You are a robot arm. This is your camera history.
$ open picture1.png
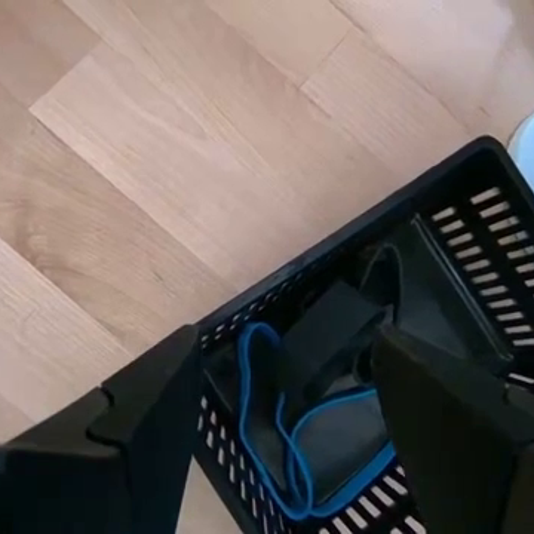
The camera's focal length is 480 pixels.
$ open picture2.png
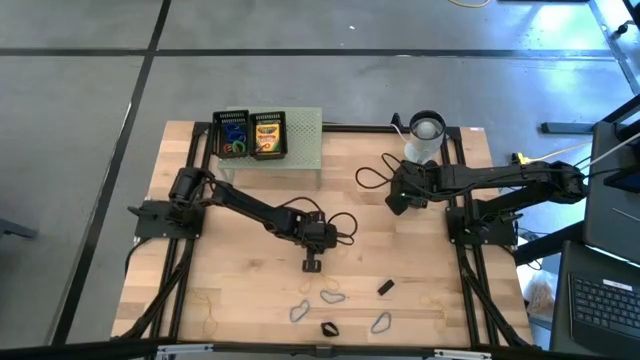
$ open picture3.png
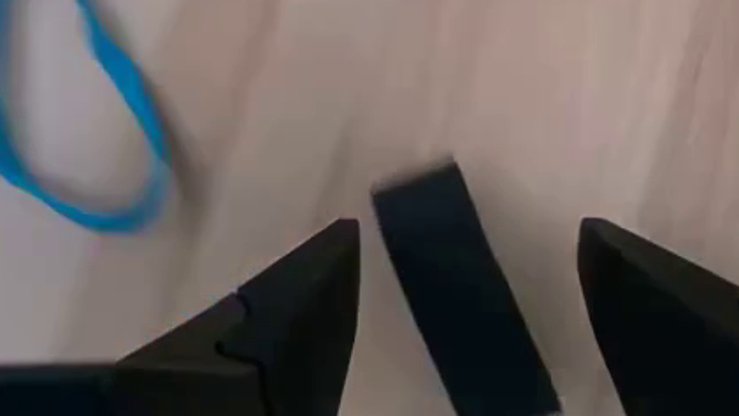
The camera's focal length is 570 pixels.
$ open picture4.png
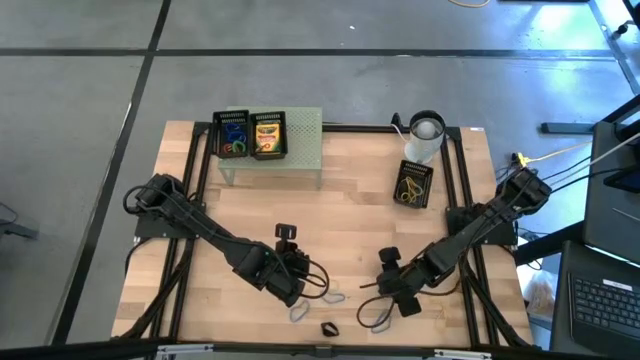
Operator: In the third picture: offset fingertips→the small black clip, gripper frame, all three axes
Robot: left: 0.3cm, then down: 1.2cm, then back: 0.1cm
